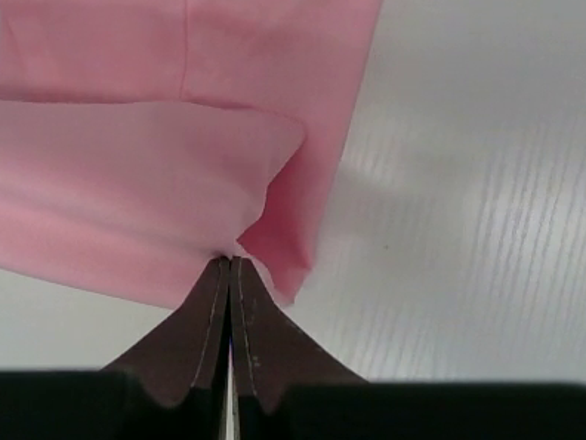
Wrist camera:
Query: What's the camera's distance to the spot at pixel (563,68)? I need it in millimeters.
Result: roughly 263 mm
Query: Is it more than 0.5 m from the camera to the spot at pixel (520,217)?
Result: no
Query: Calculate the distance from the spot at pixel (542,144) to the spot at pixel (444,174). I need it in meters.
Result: roughly 0.043 m
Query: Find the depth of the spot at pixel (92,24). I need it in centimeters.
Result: roughly 31.5 cm
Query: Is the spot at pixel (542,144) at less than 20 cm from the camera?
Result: no
